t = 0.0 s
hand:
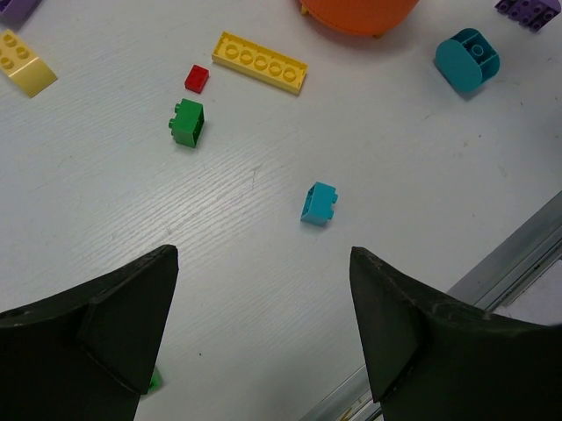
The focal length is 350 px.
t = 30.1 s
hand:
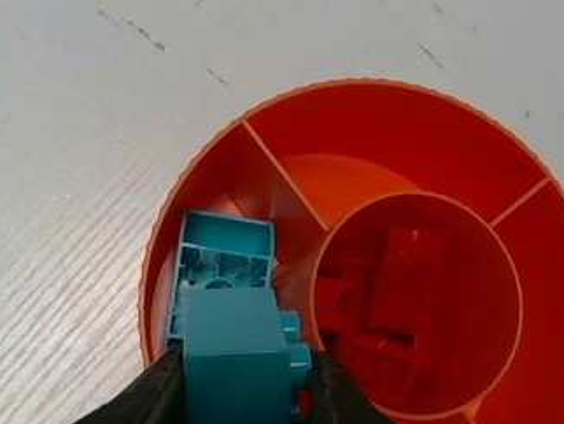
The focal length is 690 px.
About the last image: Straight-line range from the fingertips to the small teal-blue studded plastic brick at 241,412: 2.0 centimetres.
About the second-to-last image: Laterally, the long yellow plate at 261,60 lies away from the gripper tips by 1.0 centimetres to the left.
